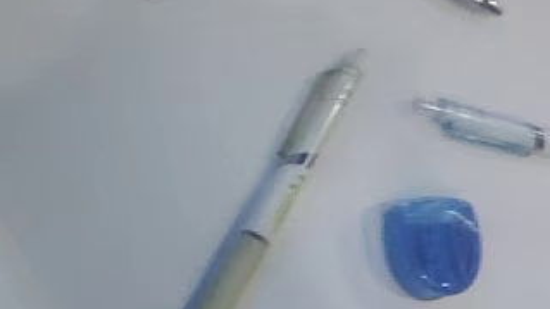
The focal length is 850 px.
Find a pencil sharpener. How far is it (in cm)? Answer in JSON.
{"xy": [430, 233], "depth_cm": 33.3}
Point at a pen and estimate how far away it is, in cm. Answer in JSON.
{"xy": [469, 125], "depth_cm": 36.5}
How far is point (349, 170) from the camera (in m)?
0.344
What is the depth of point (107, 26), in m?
0.321
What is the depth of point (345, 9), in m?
0.365
